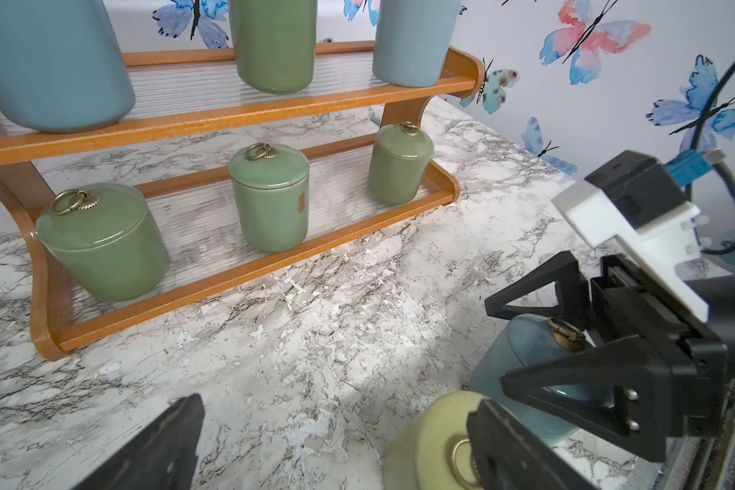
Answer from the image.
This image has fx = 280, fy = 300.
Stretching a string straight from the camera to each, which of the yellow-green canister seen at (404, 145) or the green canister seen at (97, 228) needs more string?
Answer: The yellow-green canister.
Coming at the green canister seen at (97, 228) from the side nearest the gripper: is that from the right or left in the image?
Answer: Right.
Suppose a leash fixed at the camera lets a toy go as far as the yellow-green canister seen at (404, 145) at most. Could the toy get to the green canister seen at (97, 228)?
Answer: Yes.
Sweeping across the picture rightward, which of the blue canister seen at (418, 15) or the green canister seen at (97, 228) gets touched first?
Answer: The green canister.
